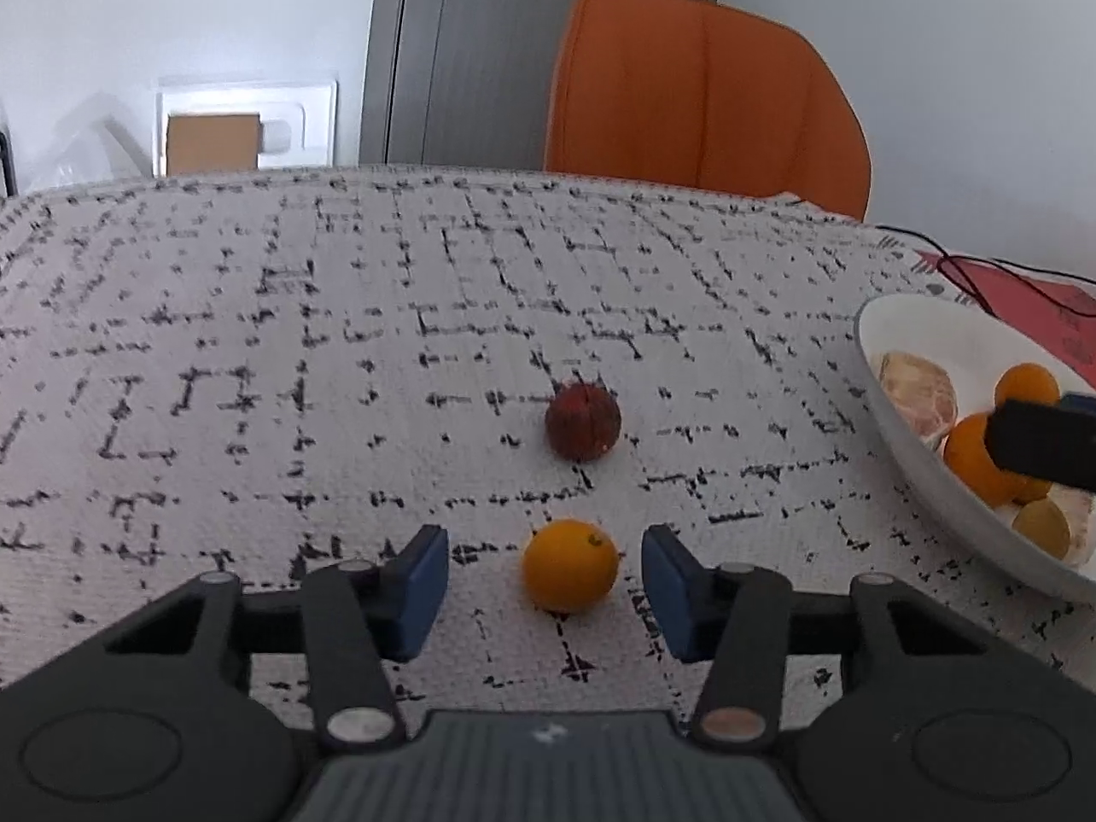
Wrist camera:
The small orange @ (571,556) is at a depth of 0.16m.
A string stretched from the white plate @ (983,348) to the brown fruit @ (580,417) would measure 0.25m.
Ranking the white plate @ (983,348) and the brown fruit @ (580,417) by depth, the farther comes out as the white plate.
